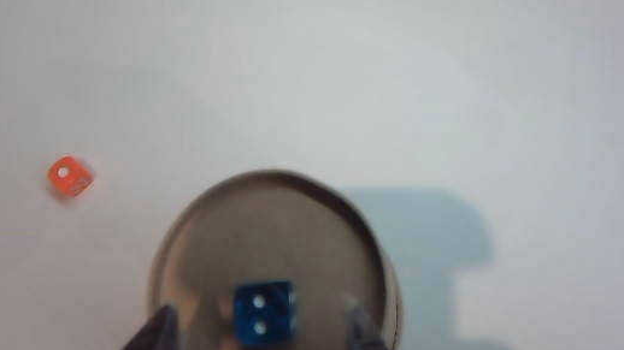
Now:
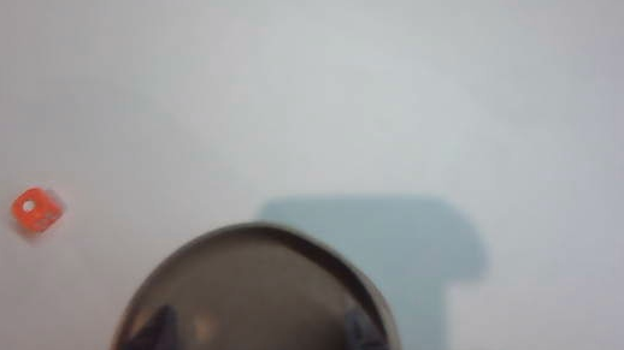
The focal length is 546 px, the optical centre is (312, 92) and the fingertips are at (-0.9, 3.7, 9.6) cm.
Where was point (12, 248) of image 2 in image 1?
[49, 210]
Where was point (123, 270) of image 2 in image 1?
[150, 228]
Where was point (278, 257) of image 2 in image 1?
[293, 201]
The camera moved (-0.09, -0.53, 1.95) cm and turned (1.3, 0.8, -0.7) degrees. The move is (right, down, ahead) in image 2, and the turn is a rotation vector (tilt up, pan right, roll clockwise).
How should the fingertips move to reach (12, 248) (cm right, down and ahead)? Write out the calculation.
Match in image 1: (49, 210)
Lens distortion: small
Without the rotation = (49, 210) rotated by (-1.3, -0.8, 0.7) degrees = (37, 221)
Disparity in y = 221 - 248 = -27 px
Pixels from centre = 221 - 92 = 129 px
Depth = (focal length × move down - pixels from centre × move ahead) / disparity = (546 × (-0.53) - 129 × 1.95) / (-27) = (-289.38 - 251.55) / (-27) = -540.93 / (-27) = 20.0 cm
Right of the camera = (x - centre x) × depth / focal length = (12 - 312) × 20.0 / 546 = -11.0 cm
Down from the camera = (y - centre y) × depth / focal length = (248 - 92) × 20.0 / 546 = 5.7 cm
Offset = (right, down, depth) - fingertips = (-11.0, 5.7, 20.0) - (-0.9, 3.7, 9.6) = (-10.1, 2.0, 10.4) cm
Would closing now pinch that exact spot? no
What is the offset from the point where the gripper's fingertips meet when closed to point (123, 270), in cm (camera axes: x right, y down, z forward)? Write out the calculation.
Match in image 1: (150, 228)
Lens distortion: small
Without the rotation = (150, 228) rotated by (-1.3, -0.8, 0.7) degrees = (139, 240)
Disparity in y = 240 - 270 = -30 px
Pixels from centre = 240 - 92 = 148 px
Depth = (focal length × move down - pixels from centre × move ahead) / disparity = (546 × (-0.53) - 148 × 1.95) / (-30) = (-289.38 - 288.6) / (-30) = -577.98 / (-30) = 19.3 cm
Right of the camera = (x - centre x) × depth / focal length = (123 - 312) × 19.3 / 546 = -6.7 cm
Down from the camera = (y - centre y) × depth / focal length = (270 - 92) × 19.3 / 546 = 6.3 cm
Offset = (right, down, depth) - fingertips = (-6.7, 6.3, 19.3) - (-0.9, 3.7, 9.6) = (-5.8, 2.6, 9.7) cm
Would closing now pinch that exact spot? no
